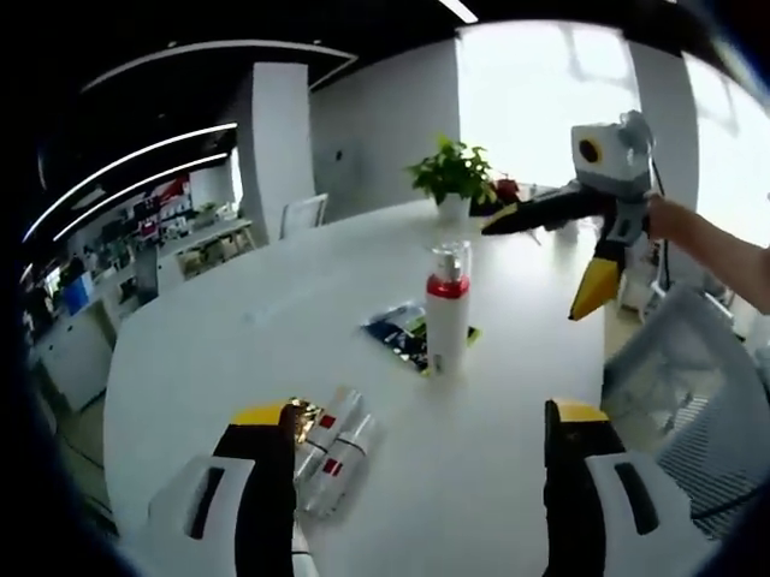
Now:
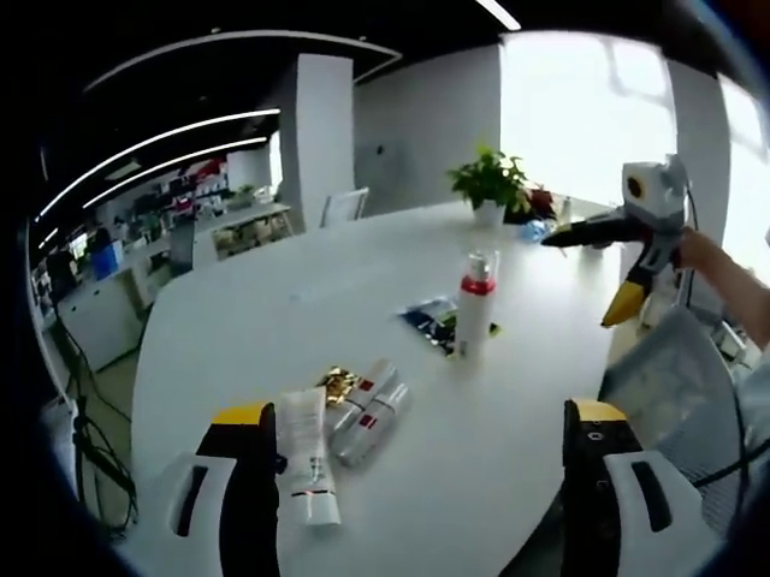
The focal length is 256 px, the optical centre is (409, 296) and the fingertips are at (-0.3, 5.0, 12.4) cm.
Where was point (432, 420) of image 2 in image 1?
[410, 454]
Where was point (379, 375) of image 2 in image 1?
[341, 407]
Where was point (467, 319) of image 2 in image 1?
[438, 327]
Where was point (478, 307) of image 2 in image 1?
[450, 312]
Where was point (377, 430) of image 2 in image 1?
[344, 476]
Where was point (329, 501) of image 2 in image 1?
[305, 563]
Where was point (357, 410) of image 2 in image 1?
[319, 453]
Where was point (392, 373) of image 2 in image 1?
[356, 402]
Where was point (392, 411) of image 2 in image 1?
[360, 450]
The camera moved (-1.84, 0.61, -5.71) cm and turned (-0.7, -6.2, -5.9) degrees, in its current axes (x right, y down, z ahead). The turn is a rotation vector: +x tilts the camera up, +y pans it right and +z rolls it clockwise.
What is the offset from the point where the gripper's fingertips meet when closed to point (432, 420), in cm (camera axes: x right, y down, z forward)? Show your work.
In image 1: (410, 454)
Lens distortion: too large to triangulate
Depth by eye ≈ 27.6 cm
Right of the camera ≈ 2.7 cm
Down from the camera ≈ 14.7 cm
From the fingertips = (right, down, depth) − fingertips = (2.7, 14.7, 27.6) − (-0.3, 5.0, 12.4) = (3.0, 9.7, 15.2) cm
Would closing now pinch that exact spot? no
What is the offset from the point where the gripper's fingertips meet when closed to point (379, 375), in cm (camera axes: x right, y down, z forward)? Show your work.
In image 1: (341, 407)
Lens distortion: too large to triangulate
Depth by eye ≈ 30.8 cm
Right of the camera ≈ -3.8 cm
Down from the camera ≈ 10.0 cm
From the fingertips = (right, down, depth) − fingertips = (-3.8, 10.0, 30.8) − (-0.3, 5.0, 12.4) = (-3.5, 5.0, 18.4) cm
Would closing now pinch that exact spot? no
